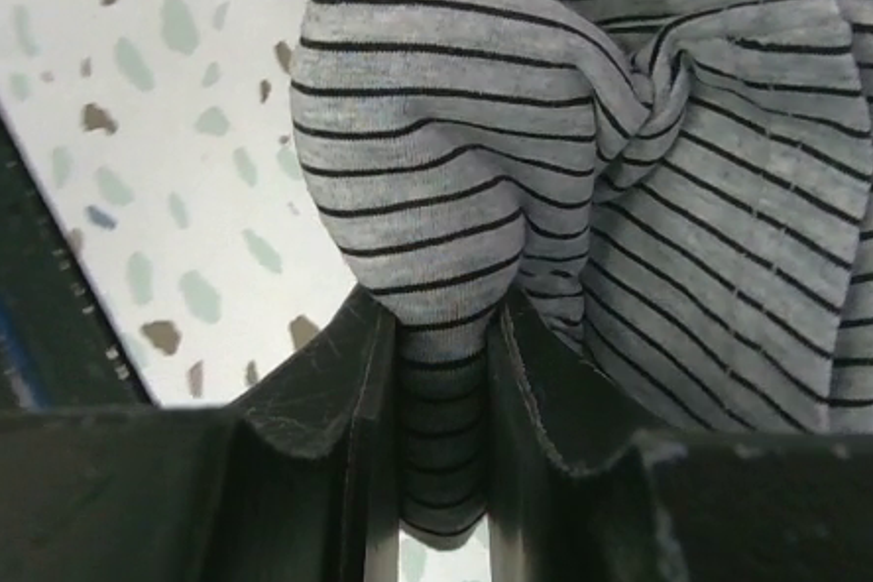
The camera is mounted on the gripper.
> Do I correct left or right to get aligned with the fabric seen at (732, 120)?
right
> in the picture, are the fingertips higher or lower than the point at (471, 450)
higher
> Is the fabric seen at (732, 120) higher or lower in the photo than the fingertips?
higher
